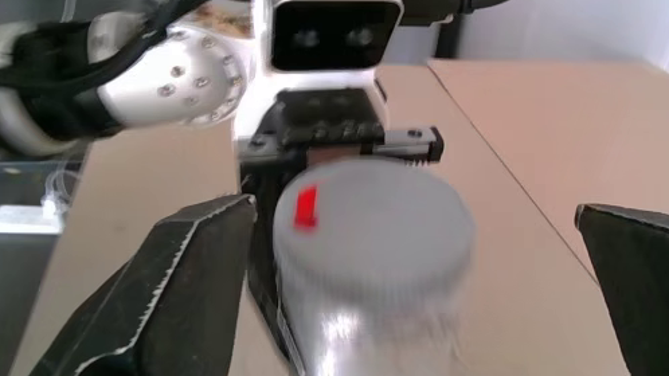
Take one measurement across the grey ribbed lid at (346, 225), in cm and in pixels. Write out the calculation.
Real span ≈ 4.5 cm
Endpoints: (276, 213), (470, 248)
Apparent span = √((470 - 276)² + (248 - 213)²) = 197 px
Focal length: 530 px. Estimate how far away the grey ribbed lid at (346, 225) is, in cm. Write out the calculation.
Distance = focal length · real span / apparent span = 530 · 4.5 / 197 = 12.1 cm
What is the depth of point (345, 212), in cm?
12.4
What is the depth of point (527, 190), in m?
0.52
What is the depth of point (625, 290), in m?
0.09
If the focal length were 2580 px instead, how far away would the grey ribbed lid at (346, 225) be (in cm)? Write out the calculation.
Distance = focal length · real span / apparent span = 2580 · 4.5 / 197 = 58.9 cm
